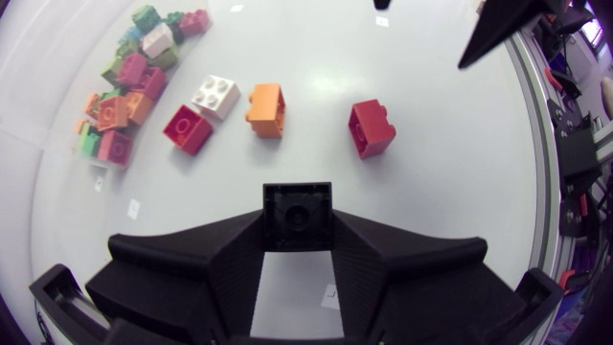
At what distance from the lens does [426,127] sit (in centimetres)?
16.3

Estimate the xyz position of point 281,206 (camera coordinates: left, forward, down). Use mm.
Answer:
(8, 99, 23)

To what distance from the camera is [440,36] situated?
198 mm

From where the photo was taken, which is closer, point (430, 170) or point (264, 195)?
point (264, 195)

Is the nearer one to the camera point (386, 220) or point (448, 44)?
point (386, 220)

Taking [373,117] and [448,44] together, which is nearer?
[373,117]

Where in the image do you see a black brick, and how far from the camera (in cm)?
[298, 213], 9.8 cm

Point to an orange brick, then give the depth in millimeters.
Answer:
[266,110], 147 millimeters

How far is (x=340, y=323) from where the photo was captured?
12.3 cm

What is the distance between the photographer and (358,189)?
154 millimetres

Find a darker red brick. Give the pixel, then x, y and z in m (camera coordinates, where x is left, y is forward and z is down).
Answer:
(187, 129), at (0.091, 0.163, -0.022)

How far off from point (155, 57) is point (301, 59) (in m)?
0.153

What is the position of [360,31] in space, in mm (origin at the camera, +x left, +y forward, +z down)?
(-70, 207, -140)

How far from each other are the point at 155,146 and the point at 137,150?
2.9 centimetres

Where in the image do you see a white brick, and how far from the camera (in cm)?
(215,96), 16.7 cm

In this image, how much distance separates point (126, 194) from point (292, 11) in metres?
0.286

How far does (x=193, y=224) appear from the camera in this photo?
15.7cm

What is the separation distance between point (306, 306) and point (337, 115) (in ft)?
0.495

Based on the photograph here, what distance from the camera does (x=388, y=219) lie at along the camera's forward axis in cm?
14.4

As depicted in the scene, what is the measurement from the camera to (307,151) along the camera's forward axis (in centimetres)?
16.7

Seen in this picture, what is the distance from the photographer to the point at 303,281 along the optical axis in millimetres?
137
